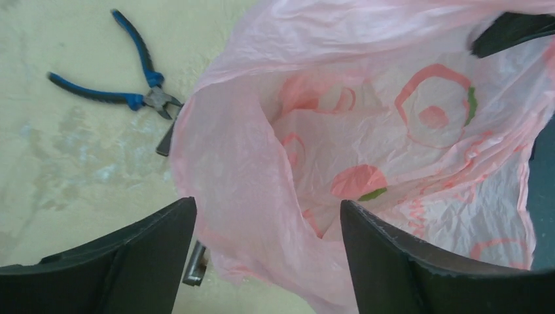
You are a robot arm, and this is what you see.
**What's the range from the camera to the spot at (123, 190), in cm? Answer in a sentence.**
Relative to the camera, the spot at (123, 190) sits at a depth of 33.7 cm.

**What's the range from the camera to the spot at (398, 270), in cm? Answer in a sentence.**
Relative to the camera, the spot at (398, 270) sits at a depth of 7.9 cm.

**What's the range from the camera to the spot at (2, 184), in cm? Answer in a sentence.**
Relative to the camera, the spot at (2, 184) sits at a depth of 31.7 cm.

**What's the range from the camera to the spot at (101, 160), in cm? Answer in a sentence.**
Relative to the camera, the spot at (101, 160) sits at a depth of 33.6 cm.

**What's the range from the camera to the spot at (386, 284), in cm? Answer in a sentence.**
Relative to the camera, the spot at (386, 284) sits at a depth of 8.7 cm.

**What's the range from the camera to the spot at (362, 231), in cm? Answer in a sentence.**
Relative to the camera, the spot at (362, 231) sits at a depth of 11.2 cm.

